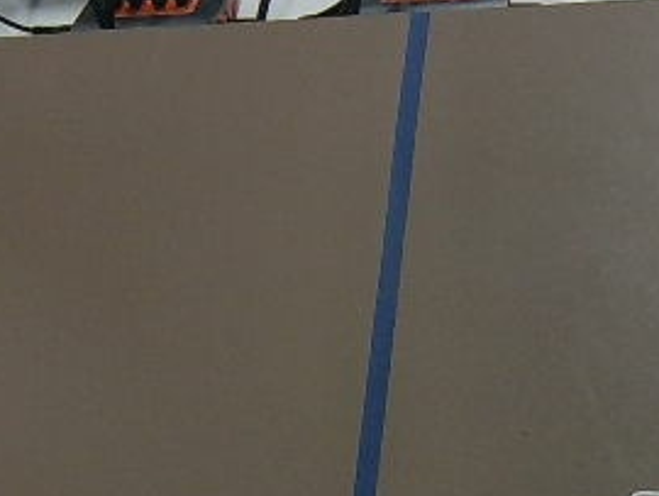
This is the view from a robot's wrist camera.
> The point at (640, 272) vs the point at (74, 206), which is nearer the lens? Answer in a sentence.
From the camera's viewpoint, the closer of the point at (640, 272) and the point at (74, 206) is the point at (640, 272).
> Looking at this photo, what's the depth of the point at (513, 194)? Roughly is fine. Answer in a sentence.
In camera coordinates, the point at (513, 194) has a depth of 0.51 meters.
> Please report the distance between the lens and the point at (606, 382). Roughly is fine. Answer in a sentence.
Seen from the camera, the point at (606, 382) lies at a depth of 0.45 meters.
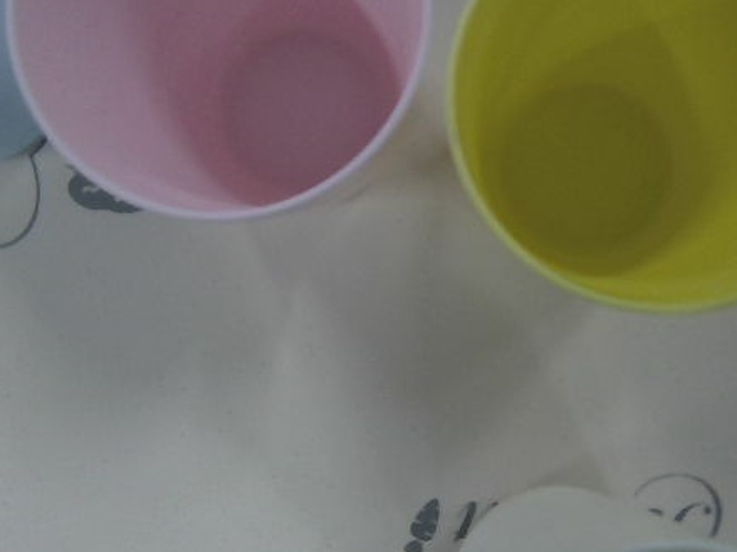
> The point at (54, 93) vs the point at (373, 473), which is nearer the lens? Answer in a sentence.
From the camera's viewpoint, the closer of the point at (54, 93) and the point at (373, 473) is the point at (54, 93).
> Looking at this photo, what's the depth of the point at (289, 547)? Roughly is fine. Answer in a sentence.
In camera coordinates, the point at (289, 547) has a depth of 0.22 meters.
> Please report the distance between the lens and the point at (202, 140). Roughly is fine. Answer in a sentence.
Seen from the camera, the point at (202, 140) lies at a depth of 0.21 meters.
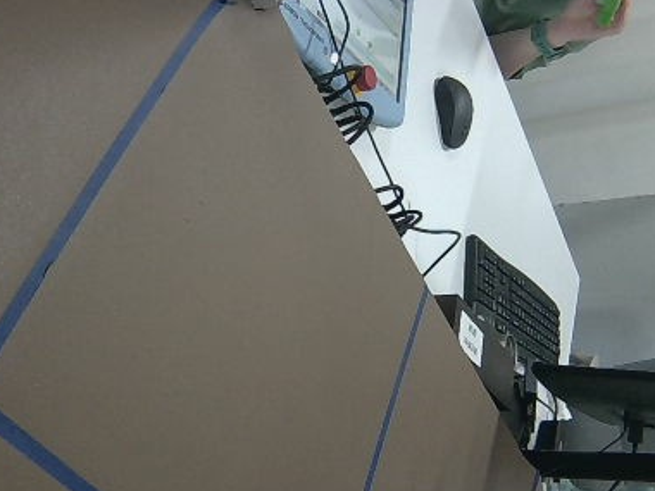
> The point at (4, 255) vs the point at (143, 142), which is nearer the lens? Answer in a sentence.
From the camera's viewpoint, the closer of the point at (4, 255) and the point at (143, 142) is the point at (4, 255).
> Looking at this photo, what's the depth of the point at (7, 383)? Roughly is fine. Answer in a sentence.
In camera coordinates, the point at (7, 383) has a depth of 0.41 meters.
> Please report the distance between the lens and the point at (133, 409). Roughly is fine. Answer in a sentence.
Seen from the camera, the point at (133, 409) lies at a depth of 0.48 meters.
